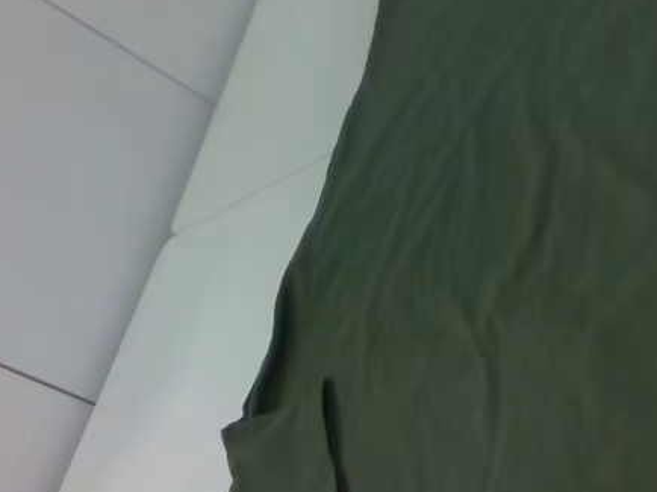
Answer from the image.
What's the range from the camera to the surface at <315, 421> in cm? about 54.2 cm
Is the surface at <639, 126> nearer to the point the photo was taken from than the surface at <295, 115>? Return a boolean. true
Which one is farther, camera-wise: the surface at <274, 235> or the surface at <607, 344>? the surface at <274, 235>
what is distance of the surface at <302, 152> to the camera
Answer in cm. about 80.4 cm
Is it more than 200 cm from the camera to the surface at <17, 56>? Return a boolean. false
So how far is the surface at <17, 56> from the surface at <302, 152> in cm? about 39.9 cm
